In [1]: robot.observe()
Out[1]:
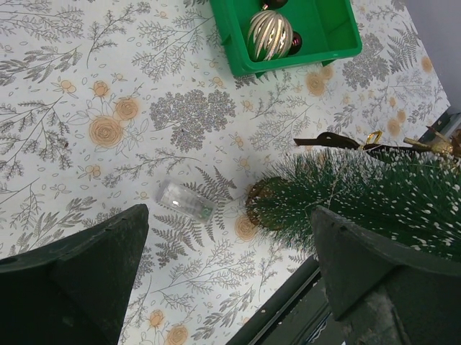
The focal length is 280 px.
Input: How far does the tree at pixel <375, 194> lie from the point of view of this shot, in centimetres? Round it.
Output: 20 cm.
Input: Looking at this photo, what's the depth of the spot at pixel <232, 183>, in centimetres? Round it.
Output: 42 cm.
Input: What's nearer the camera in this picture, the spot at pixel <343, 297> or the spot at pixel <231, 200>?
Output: The spot at pixel <343, 297>.
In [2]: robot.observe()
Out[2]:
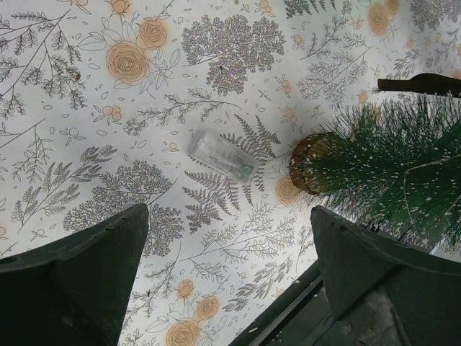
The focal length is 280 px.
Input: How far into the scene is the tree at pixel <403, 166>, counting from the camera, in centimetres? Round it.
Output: 19 cm.
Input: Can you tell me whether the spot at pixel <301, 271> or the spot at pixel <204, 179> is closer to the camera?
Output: The spot at pixel <204, 179>.
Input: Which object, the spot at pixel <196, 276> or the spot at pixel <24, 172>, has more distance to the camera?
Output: The spot at pixel <196, 276>.
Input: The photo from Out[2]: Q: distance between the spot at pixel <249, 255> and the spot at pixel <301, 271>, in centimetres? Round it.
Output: 9 cm.
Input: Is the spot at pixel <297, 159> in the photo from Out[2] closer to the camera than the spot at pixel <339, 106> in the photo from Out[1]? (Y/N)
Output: Y.
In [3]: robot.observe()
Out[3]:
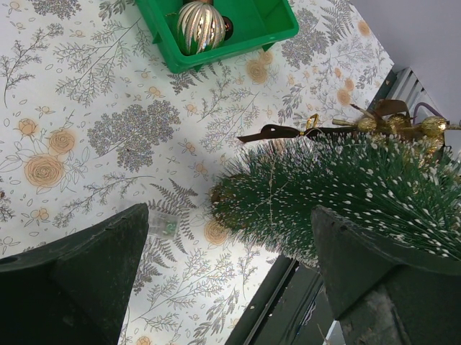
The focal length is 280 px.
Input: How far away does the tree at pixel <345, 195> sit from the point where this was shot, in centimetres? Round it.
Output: 18 cm.
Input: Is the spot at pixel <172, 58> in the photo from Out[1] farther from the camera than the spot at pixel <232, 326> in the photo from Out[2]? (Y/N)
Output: Y.
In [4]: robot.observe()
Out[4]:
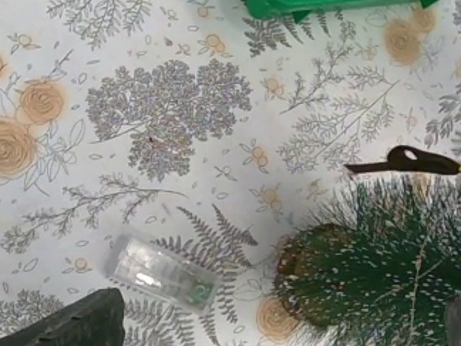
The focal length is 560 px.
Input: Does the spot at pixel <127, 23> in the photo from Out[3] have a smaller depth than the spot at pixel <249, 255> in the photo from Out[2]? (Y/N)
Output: N.
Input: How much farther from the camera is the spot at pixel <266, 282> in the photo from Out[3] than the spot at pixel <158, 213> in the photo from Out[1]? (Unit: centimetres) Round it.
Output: 8 cm.
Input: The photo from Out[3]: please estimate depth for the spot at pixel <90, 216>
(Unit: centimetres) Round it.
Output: 35 cm.
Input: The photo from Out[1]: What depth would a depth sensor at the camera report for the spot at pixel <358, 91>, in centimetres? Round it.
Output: 56 cm.
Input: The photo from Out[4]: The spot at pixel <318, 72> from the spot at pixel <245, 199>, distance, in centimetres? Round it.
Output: 14 cm.
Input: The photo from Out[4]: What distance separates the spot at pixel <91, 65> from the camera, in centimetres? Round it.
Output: 42 cm.
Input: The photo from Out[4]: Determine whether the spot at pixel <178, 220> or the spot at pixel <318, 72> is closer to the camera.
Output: The spot at pixel <178, 220>.
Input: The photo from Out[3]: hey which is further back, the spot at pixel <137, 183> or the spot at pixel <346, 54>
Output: The spot at pixel <346, 54>.
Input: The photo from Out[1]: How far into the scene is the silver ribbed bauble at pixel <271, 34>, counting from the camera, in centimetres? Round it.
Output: 39 cm.
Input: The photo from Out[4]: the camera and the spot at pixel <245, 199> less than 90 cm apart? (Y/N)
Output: Y.
